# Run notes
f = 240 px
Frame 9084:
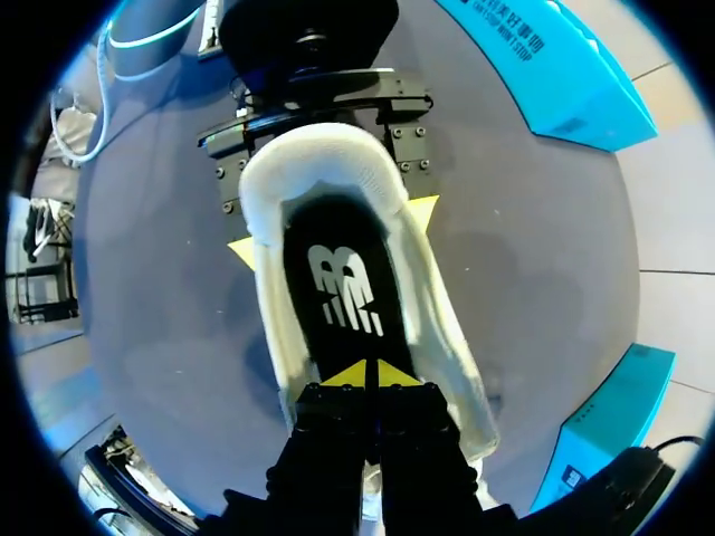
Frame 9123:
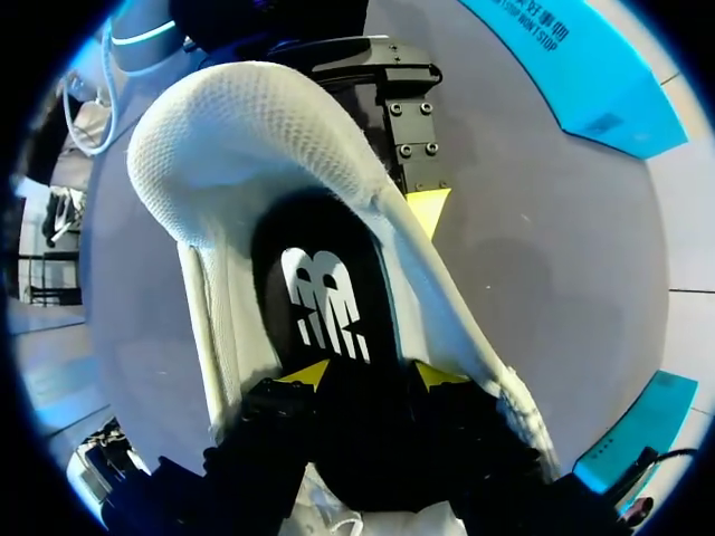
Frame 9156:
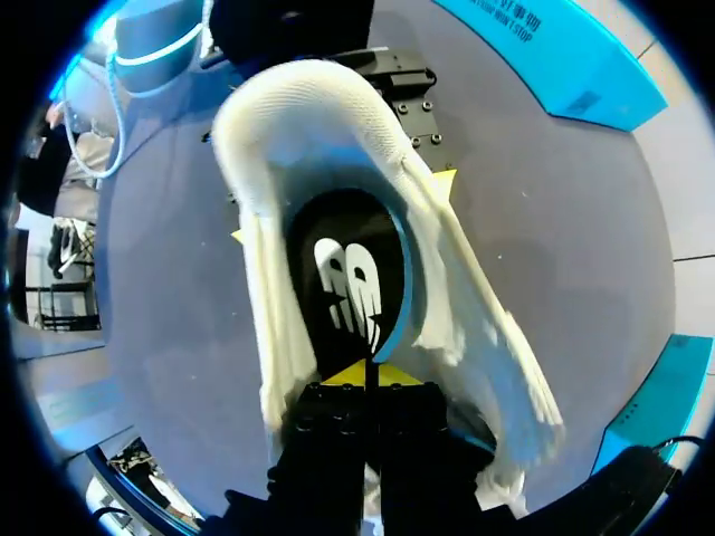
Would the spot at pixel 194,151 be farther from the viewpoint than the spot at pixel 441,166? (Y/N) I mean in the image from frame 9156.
Y

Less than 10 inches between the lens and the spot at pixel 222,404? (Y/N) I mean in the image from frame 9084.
Y

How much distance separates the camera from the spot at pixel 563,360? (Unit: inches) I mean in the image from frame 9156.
5.9 inches

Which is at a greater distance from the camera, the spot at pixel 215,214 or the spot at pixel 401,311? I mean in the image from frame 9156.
The spot at pixel 215,214

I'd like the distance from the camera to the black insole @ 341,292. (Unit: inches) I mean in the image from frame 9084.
4.9 inches

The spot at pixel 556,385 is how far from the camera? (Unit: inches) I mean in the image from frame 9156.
5.8 inches

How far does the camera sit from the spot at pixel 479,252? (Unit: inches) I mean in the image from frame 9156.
6.1 inches

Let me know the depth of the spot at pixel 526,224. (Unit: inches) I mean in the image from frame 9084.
7.5 inches

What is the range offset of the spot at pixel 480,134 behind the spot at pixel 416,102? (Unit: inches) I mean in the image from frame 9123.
2.3 inches

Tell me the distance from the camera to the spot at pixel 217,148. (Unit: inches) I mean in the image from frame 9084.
3.6 inches

